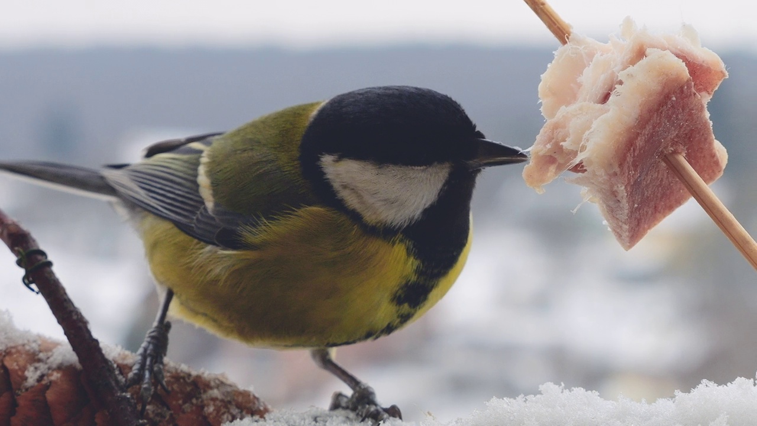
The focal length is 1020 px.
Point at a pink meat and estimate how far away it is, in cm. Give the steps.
Pixel: (627, 124)
Endpoints: (598, 204), (662, 38)
Size in the image = √((662 - 598)² + (204 - 38)²) = 178 px
True size ≈ 3.7 cm
Distance = focal length · true size / size in the image = 1020 · 3.7 / 178 = 21.2 cm
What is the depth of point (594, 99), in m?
0.215
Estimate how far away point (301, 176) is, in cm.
28.5
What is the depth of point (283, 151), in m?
0.295
